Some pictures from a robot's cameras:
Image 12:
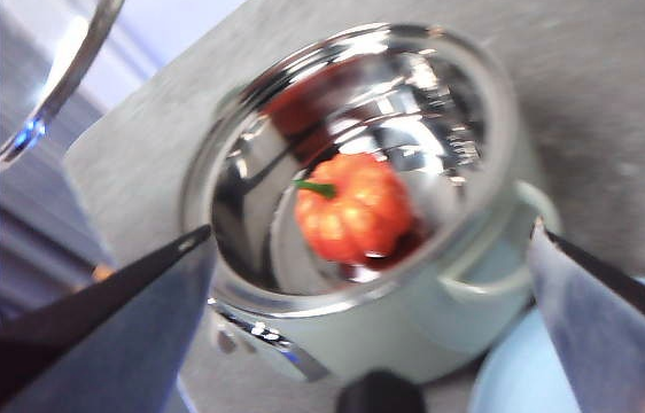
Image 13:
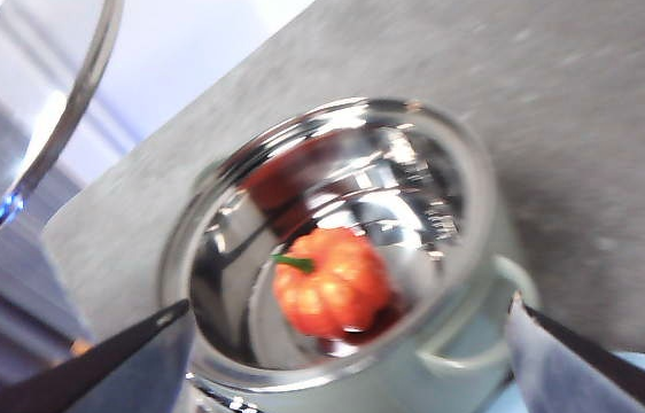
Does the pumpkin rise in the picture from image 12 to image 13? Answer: no
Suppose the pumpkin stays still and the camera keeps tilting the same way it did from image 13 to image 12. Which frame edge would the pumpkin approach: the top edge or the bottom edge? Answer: the top edge
